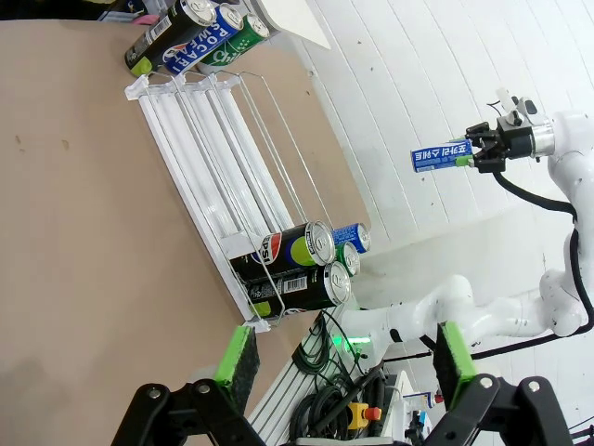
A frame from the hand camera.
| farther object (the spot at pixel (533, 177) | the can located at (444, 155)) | the spot at pixel (533, 177) |
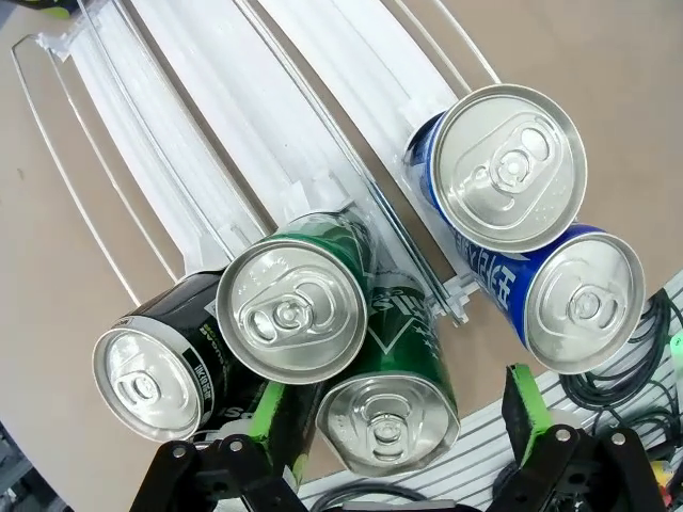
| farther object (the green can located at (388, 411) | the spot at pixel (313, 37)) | the spot at pixel (313, 37) |
